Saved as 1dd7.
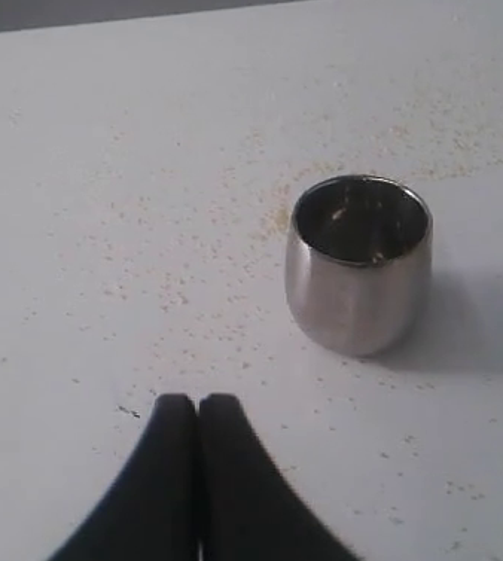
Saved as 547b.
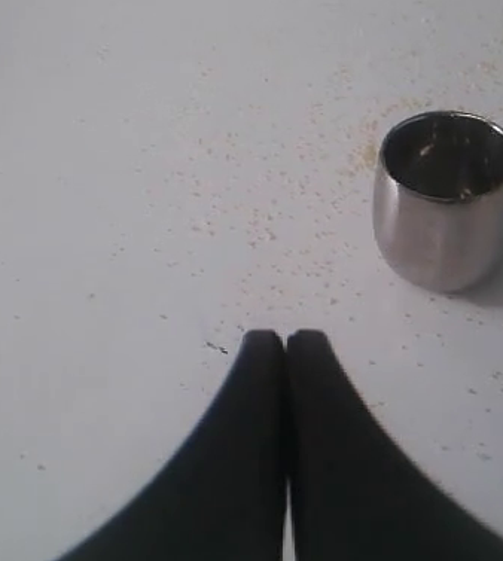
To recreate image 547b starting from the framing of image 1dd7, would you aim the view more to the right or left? left
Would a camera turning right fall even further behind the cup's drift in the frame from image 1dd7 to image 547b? no
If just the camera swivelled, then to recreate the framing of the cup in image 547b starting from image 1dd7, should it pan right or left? left
